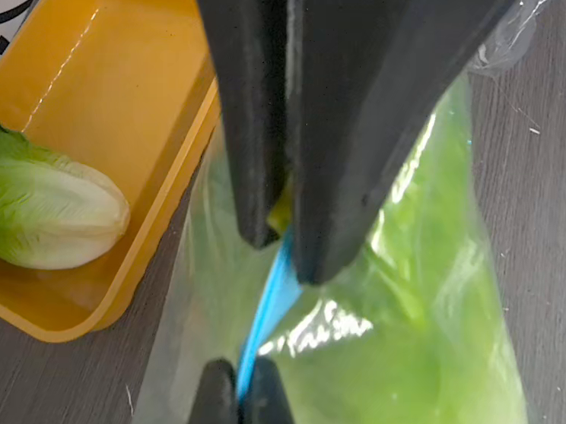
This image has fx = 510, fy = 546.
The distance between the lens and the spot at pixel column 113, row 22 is 22.1 inches.
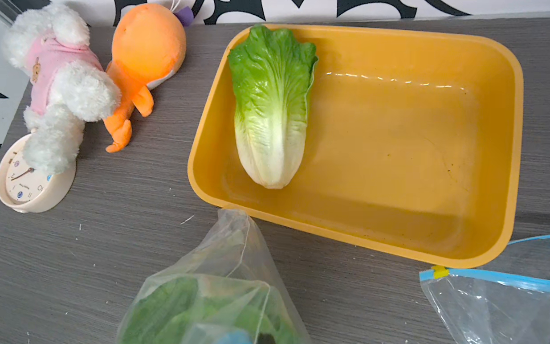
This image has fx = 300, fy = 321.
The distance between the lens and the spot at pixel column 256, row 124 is 13.8 inches.
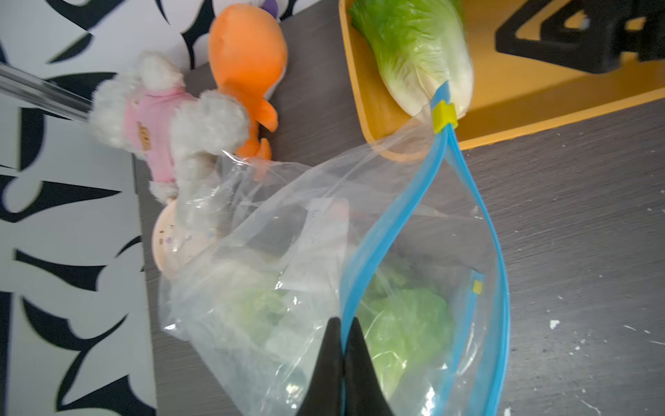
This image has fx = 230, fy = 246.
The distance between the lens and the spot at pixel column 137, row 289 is 18.4 inches.
